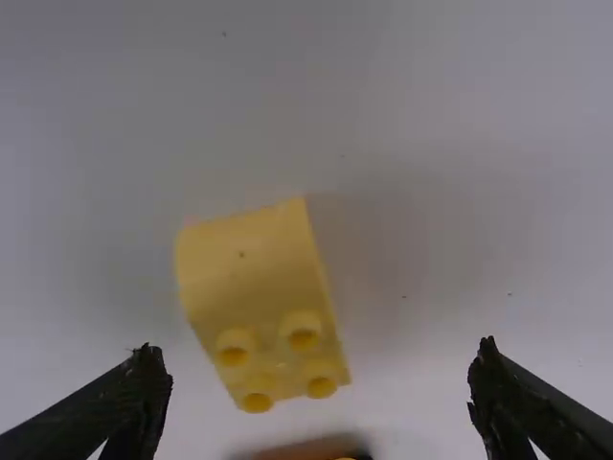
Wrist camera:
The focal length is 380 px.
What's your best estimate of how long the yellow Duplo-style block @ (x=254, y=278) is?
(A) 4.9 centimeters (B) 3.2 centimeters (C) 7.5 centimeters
(A) 4.9 centimeters
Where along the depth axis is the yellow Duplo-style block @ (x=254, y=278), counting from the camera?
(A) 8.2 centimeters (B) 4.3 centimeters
(A) 8.2 centimeters
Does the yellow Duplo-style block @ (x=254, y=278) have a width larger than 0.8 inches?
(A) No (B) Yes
(B) Yes
